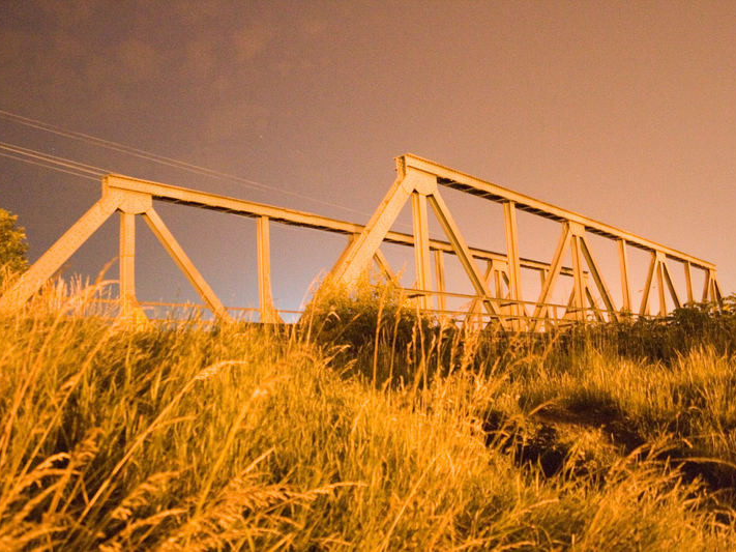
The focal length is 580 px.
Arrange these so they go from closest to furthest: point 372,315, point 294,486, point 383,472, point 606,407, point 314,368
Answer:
point 294,486
point 383,472
point 314,368
point 606,407
point 372,315

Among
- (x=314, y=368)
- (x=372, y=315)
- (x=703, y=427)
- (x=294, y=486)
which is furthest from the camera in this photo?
(x=372, y=315)

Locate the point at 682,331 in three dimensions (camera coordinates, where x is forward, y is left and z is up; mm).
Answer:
(10833, -5962, -1059)

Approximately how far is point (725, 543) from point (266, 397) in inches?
107

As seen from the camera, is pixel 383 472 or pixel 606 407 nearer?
pixel 383 472

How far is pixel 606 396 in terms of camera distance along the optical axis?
6.53 metres

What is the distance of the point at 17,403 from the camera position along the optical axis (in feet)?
5.86

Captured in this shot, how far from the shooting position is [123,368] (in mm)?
3346

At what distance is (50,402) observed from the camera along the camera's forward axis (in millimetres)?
2151

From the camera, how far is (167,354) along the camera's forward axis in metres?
3.68

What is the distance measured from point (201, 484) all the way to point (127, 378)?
76 centimetres

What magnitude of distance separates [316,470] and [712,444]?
13.9 feet

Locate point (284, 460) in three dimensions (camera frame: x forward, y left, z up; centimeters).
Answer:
(283, 40, -89)

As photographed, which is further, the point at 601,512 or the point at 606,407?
the point at 606,407

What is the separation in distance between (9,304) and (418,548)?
10.5 ft

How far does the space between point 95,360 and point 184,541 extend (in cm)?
153

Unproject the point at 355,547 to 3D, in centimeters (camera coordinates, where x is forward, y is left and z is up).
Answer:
(233, 5, -108)

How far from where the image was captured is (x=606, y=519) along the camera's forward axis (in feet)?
8.91

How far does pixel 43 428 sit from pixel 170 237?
1035 cm

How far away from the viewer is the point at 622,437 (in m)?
5.64

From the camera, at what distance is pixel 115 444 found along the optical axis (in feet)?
8.21

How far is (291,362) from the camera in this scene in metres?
4.00

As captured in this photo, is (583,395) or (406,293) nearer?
(583,395)
